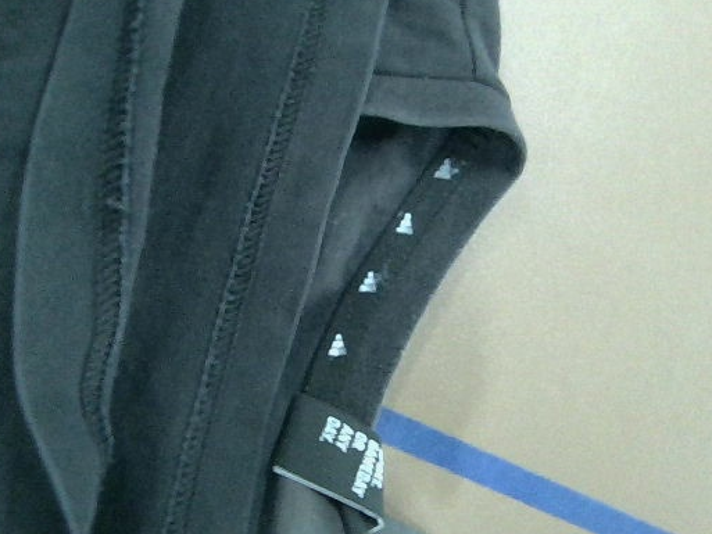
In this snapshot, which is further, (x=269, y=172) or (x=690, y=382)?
(x=690, y=382)

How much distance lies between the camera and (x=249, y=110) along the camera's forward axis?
6.63 inches

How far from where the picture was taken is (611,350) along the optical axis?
0.212 m

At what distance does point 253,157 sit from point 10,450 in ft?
0.304

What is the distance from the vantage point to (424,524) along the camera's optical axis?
18.8 cm

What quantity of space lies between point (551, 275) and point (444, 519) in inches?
3.26

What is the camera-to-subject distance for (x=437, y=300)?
193 millimetres

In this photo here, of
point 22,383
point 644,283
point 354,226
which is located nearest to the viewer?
point 22,383

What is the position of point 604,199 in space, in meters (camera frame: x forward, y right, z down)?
(0.215, 0.082, -0.022)

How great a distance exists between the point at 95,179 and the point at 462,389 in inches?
4.68

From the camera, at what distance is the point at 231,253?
165mm

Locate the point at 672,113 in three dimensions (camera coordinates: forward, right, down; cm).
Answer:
(22.6, 10.9, -5.3)

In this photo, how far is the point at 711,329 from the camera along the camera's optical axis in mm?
227

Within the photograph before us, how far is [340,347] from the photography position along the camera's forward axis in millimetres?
178

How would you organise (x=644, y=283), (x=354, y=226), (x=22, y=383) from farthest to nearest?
(x=644, y=283)
(x=354, y=226)
(x=22, y=383)

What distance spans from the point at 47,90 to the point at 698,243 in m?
0.210

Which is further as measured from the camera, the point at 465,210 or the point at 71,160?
the point at 465,210

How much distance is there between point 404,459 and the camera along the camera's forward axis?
187 millimetres

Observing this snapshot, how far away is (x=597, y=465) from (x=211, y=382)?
0.129m

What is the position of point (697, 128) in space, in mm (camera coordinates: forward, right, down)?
(229, 119, -49)

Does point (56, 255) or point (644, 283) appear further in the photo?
point (644, 283)

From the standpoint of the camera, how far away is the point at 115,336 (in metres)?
0.158

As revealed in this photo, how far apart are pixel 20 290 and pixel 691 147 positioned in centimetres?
21.7
